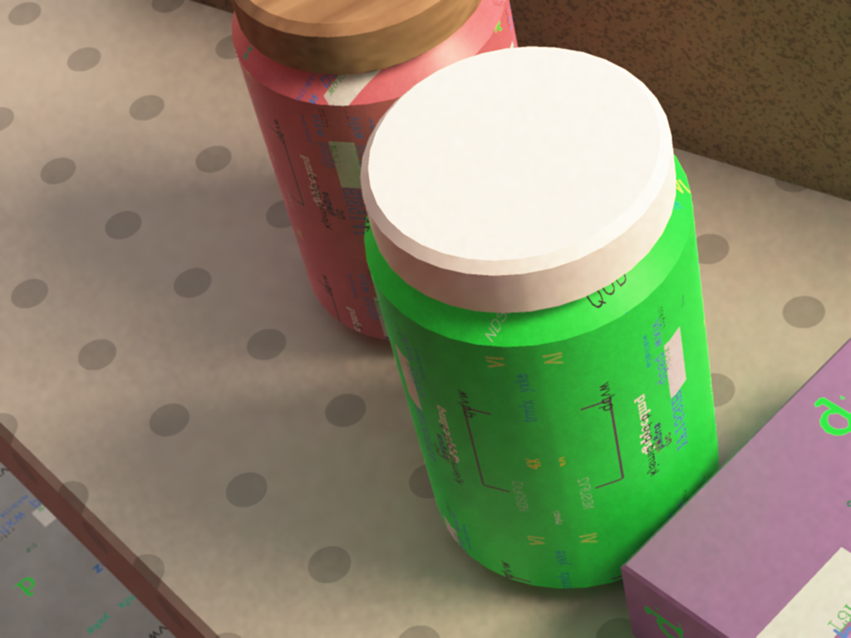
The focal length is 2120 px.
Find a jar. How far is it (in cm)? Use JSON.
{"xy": [543, 308], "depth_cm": 40.3}
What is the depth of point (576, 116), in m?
0.42
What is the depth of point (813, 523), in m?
0.45
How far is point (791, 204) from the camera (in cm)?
54.2
